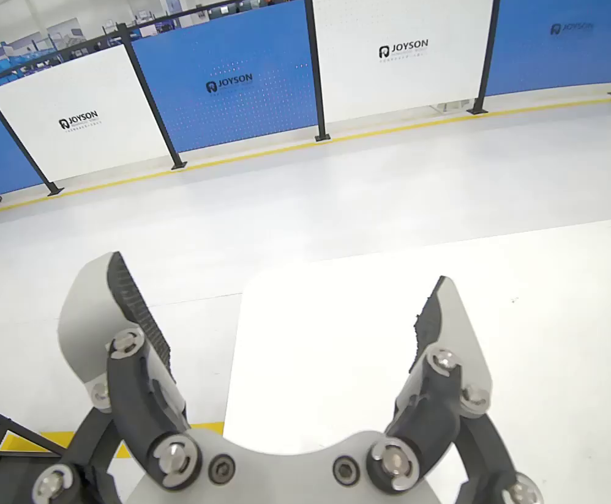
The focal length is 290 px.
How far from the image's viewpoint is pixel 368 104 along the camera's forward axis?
2.510 metres

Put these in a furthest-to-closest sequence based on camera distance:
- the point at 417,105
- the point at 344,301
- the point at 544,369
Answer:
the point at 417,105, the point at 344,301, the point at 544,369

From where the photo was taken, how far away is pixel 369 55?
7.546 feet

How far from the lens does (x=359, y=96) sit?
8.079ft

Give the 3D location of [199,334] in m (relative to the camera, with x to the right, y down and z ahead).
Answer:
(-0.477, 0.375, 1.275)

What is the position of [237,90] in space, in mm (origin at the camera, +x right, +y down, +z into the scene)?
(-549, -1301, 2357)

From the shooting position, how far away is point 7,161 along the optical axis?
2.525 metres

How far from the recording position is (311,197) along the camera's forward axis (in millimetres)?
1943

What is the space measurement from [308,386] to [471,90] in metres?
3.012

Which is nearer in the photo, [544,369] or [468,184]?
[544,369]

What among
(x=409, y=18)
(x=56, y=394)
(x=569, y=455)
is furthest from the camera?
(x=409, y=18)

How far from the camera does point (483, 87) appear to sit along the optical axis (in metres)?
2.516

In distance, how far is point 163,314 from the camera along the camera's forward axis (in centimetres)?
137.8

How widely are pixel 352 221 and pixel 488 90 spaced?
1.965m

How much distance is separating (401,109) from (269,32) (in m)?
1.237

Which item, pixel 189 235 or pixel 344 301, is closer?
pixel 344 301

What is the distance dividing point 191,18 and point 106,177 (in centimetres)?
159.4

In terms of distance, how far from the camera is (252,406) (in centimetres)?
32.8

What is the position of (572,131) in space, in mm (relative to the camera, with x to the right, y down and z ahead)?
(1959, -891, 2192)

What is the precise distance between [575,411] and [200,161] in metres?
2.796

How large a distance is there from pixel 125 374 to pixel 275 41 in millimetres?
2641

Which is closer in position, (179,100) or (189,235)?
(189,235)

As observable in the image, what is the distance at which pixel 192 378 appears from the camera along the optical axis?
3.690ft
